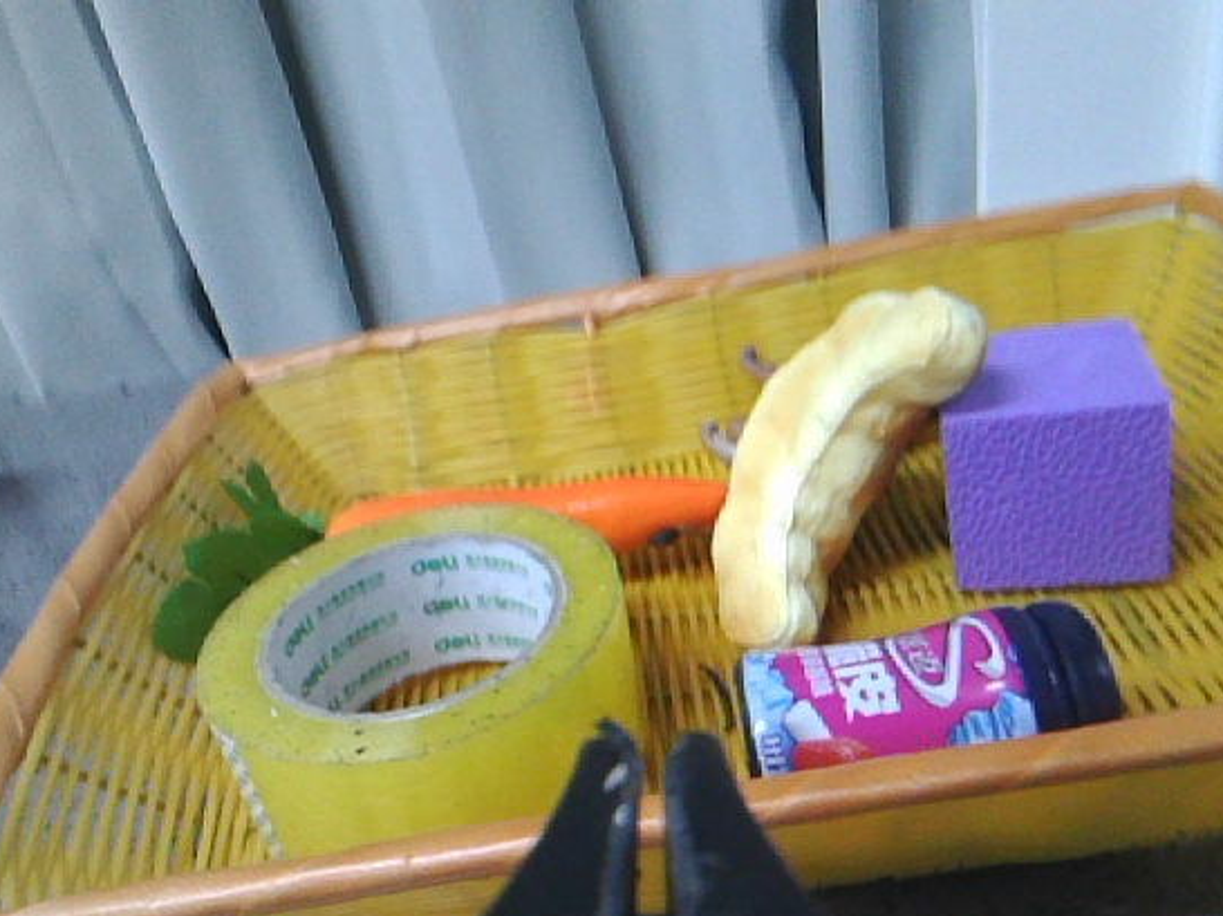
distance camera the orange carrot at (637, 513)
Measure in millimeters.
363 millimeters
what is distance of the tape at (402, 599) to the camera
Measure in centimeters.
33.6 centimeters
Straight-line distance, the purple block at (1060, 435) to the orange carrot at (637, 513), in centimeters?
13.3 centimeters
